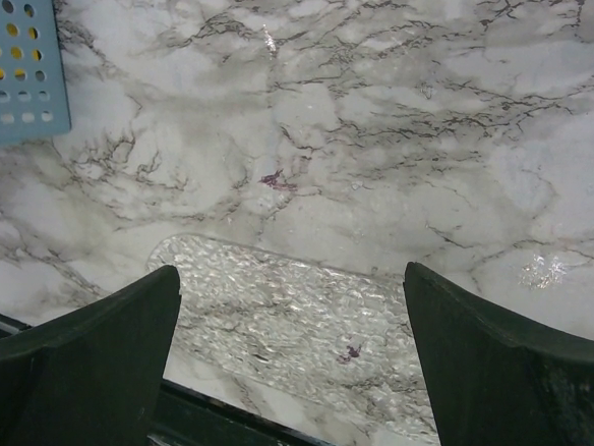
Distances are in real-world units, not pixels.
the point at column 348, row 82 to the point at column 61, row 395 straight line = 21.2 cm.
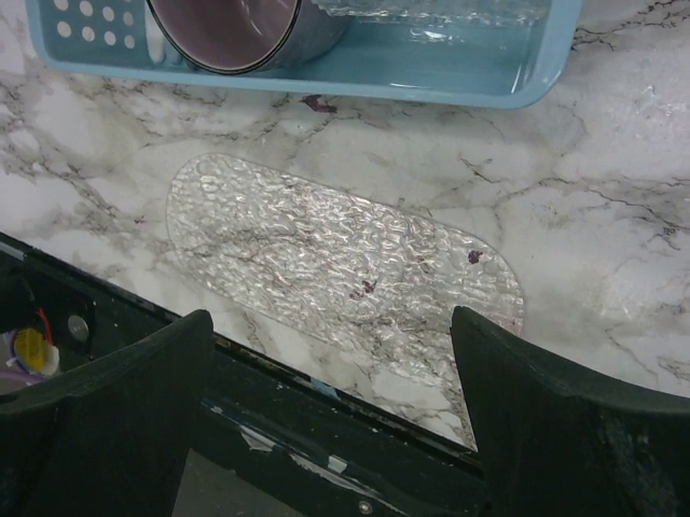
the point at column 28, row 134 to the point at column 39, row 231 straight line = 9.8 cm.
